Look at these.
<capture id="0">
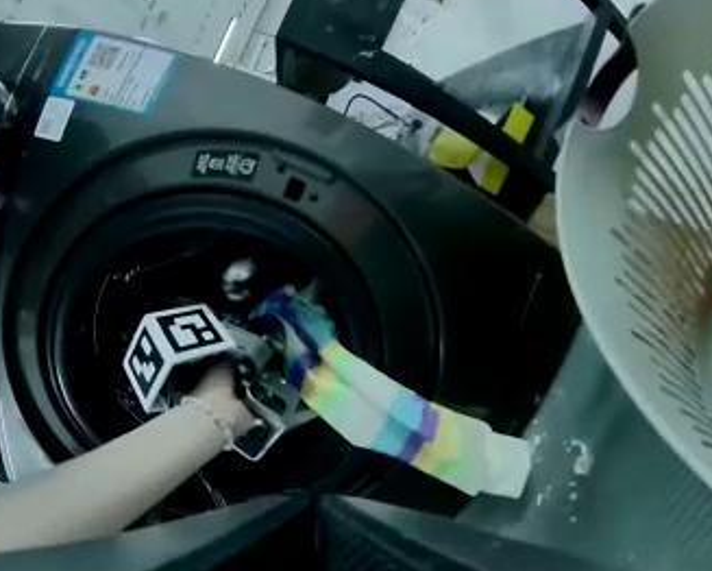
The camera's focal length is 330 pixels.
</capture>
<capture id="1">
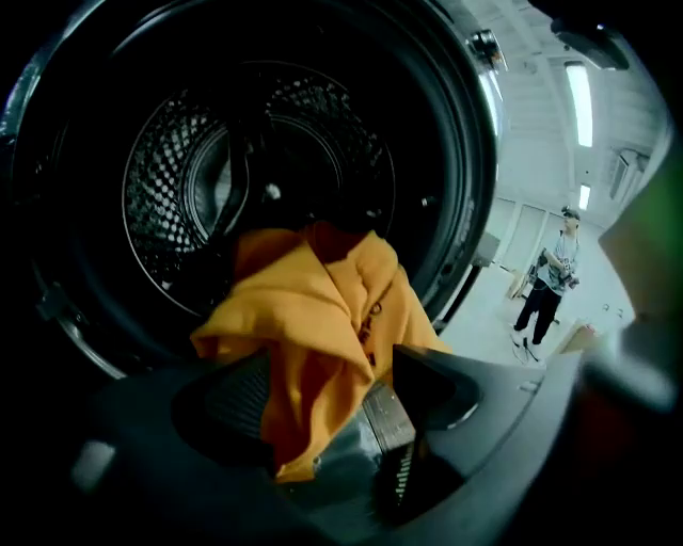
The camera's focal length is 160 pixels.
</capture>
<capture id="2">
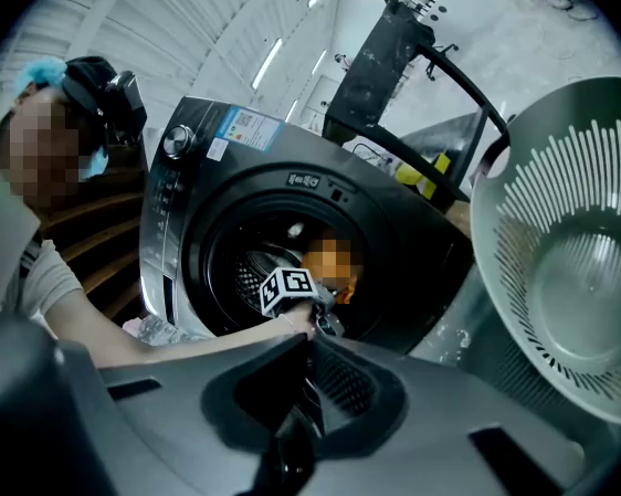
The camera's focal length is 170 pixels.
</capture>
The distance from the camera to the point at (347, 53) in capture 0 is 44.6cm.
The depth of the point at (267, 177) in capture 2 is 27.9cm.
